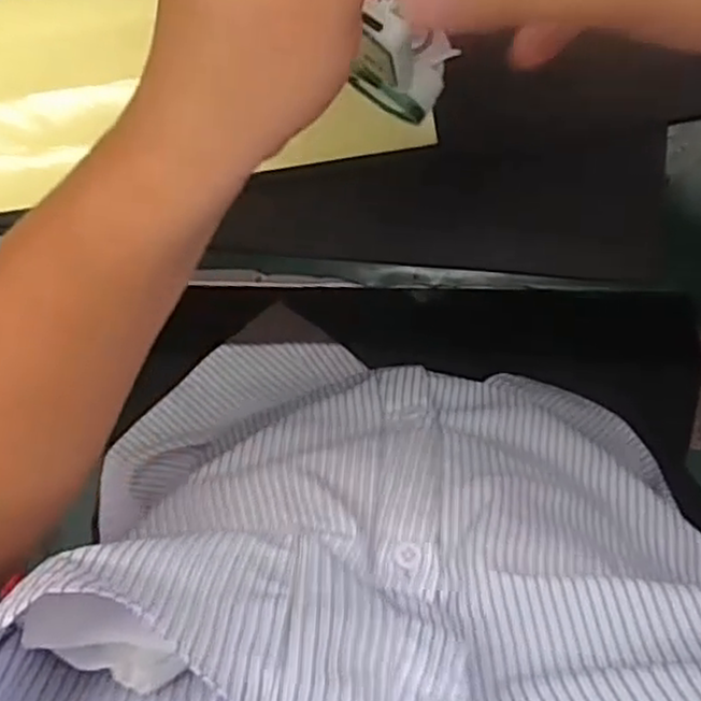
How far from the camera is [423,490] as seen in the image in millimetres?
344

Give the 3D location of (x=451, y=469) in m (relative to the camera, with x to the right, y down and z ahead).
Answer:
(0.046, 0.051, 0.356)

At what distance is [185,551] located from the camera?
28.8 cm

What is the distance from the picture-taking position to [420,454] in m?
0.361

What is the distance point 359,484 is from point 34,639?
0.137 m

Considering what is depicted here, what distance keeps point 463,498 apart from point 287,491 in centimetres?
7.5

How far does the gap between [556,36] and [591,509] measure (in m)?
0.218

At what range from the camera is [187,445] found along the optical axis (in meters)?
0.482

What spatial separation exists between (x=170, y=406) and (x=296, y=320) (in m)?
0.094

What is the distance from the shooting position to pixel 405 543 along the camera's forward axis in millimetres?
326

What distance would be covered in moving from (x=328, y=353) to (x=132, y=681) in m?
0.264

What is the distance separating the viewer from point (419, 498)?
13.41 inches

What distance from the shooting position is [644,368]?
58.2 centimetres

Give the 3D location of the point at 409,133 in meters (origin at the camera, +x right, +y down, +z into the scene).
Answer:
(0.027, -0.098, 0.336)

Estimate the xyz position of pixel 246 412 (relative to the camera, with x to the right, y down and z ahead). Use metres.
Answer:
(-0.062, 0.035, 0.483)

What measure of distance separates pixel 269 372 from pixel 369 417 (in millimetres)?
116

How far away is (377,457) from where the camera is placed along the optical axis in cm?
35.7

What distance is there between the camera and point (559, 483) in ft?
1.224
